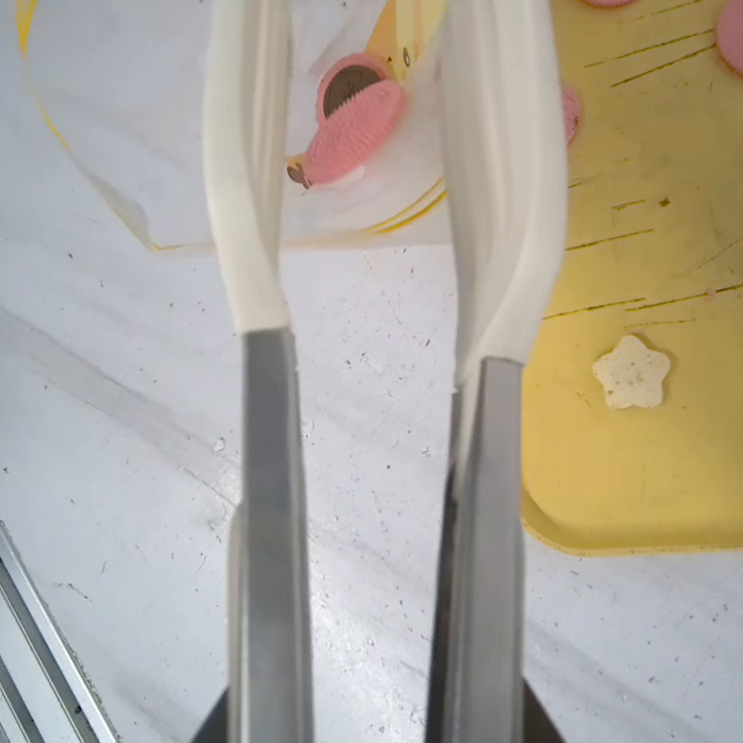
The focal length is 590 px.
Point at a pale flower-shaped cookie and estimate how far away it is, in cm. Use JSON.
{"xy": [631, 371], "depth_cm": 25.4}
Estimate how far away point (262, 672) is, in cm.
6.5
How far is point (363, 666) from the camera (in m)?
0.281
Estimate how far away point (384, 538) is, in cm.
28.5
